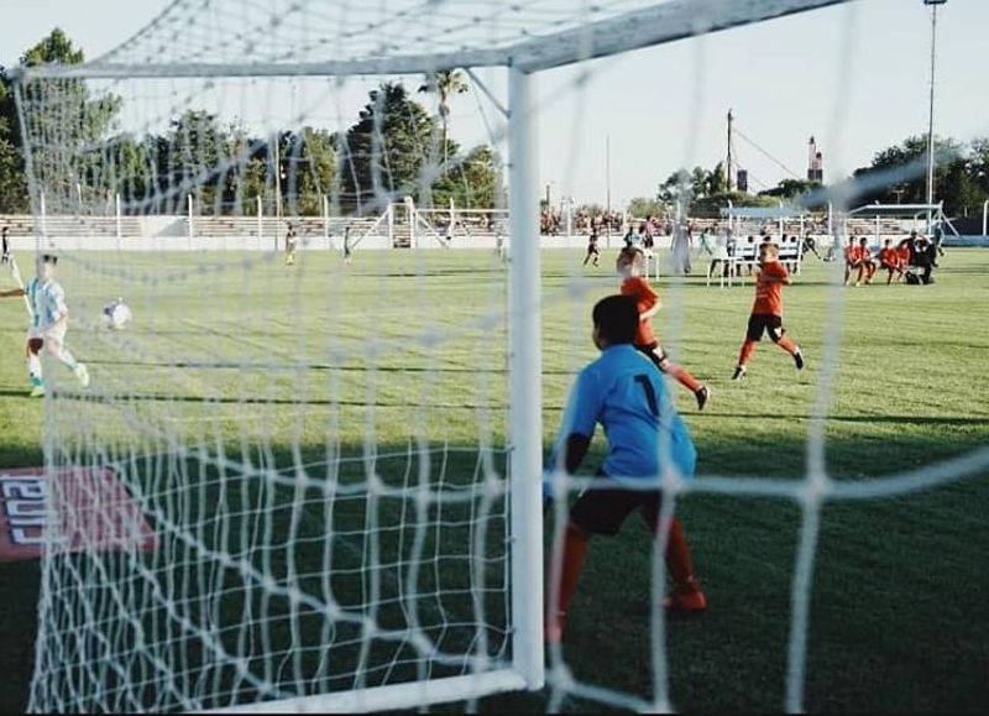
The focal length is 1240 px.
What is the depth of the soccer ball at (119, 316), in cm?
630.5
